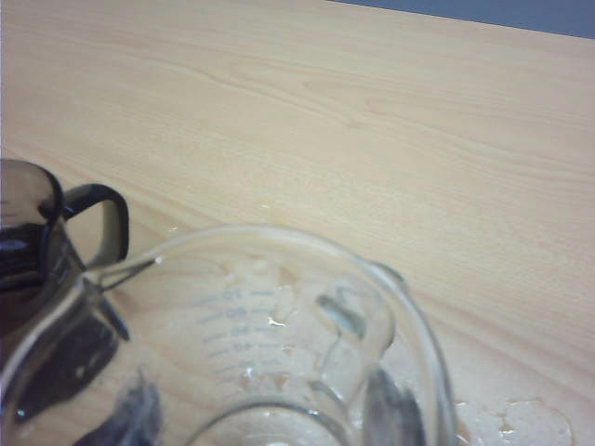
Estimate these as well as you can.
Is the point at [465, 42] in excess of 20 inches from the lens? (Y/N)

N.

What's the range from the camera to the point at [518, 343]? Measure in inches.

The camera is 5.9 inches from the point at [518, 343].

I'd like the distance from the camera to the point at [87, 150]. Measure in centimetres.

I'd say 24.3 centimetres.

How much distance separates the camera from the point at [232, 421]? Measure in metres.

Maybe 0.136 metres.

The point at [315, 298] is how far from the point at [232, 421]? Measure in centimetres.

Somewhere around 5.3 centimetres.

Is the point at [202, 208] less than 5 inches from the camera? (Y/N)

N.

